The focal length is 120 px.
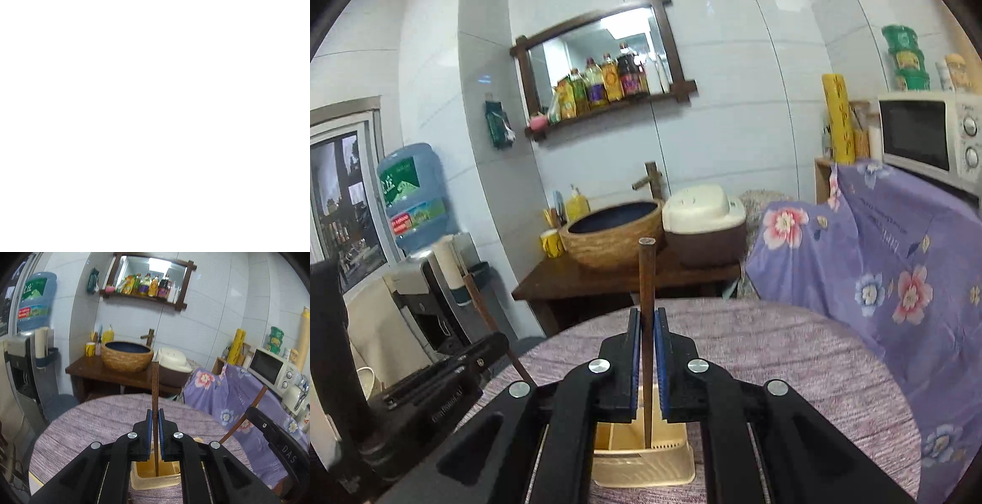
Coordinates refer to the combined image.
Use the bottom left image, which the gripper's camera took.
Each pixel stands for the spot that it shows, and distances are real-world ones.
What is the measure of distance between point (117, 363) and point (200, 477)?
2.336ft

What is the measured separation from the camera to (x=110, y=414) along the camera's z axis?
1.385 ft

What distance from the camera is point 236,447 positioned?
14.49 inches

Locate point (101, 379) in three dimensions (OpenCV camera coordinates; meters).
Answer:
(-0.336, -0.017, 0.684)

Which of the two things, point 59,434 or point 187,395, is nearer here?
point 59,434

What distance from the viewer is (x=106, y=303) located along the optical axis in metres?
0.85

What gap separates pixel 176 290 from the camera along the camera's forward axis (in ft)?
2.59

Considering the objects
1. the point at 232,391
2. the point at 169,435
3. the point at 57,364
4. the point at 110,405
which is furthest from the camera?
the point at 232,391

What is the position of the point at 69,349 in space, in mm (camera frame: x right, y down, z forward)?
(-591, -222, 641)

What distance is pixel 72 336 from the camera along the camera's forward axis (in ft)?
2.08

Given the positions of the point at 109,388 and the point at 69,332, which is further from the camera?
the point at 109,388

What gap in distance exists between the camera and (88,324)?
2.663 feet

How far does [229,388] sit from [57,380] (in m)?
1.45

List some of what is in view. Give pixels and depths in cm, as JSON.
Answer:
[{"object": "round table", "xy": [92, 426], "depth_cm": 34.8}, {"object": "cream plastic utensil holder", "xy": [155, 480], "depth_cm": 15.1}]

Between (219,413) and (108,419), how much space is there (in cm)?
80.3

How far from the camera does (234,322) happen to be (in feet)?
3.18

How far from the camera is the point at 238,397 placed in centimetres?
76.2

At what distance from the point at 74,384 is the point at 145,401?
642mm
